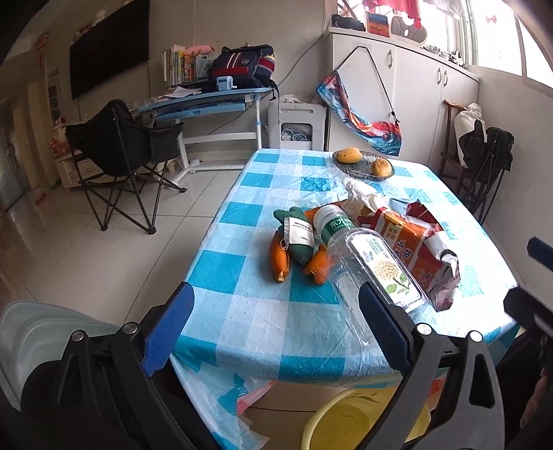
Determine whether pixel (207, 277) is located at a distance greater than 51 cm from the camera.
no

What depth would a depth sensor at the camera report for pixel (188, 222)?
100.6 cm

Which object lies further away from the lens, pixel (369, 61) or pixel (325, 70)?
pixel (325, 70)

camera to pixel (244, 224) distance pls
29.1 cm

